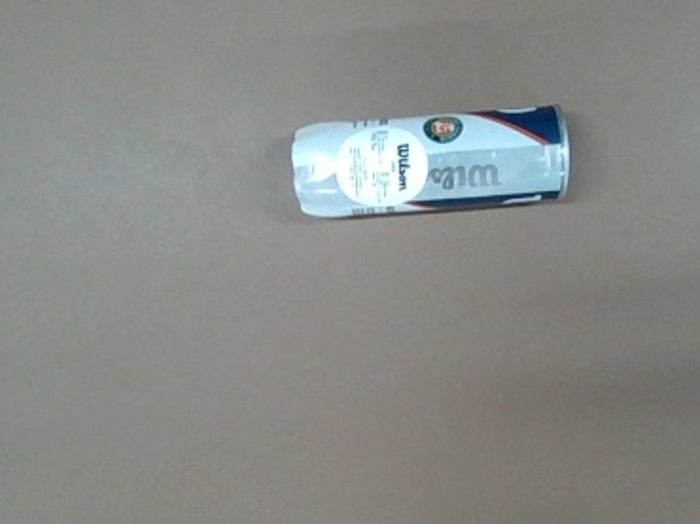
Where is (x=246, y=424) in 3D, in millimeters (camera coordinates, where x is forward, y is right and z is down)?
(660, -92, 147)

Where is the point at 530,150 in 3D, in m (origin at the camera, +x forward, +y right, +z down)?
(0.553, 0.137, -0.084)

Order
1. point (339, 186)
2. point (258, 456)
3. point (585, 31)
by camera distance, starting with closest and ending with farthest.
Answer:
point (339, 186) < point (585, 31) < point (258, 456)

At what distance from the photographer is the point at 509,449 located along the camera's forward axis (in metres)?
0.639

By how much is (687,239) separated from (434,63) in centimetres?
26.5

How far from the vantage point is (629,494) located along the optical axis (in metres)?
0.631

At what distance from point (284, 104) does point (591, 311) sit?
319 mm

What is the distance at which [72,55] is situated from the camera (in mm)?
655

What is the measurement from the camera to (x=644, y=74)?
611mm

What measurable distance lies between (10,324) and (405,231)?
36.3 centimetres

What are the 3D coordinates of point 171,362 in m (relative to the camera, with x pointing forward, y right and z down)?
(0.663, -0.158, 0.090)

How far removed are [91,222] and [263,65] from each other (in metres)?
0.204

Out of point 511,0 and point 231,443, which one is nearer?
point 511,0

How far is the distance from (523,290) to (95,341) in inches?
15.05

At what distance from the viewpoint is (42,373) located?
67.5 centimetres

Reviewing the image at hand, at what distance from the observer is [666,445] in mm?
626

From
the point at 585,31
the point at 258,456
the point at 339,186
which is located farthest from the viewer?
the point at 258,456

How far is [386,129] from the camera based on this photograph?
1.873ft

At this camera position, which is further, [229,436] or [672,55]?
[229,436]

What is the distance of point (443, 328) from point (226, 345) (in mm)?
193

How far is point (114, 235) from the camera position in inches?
26.02

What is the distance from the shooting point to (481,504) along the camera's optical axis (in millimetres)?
644
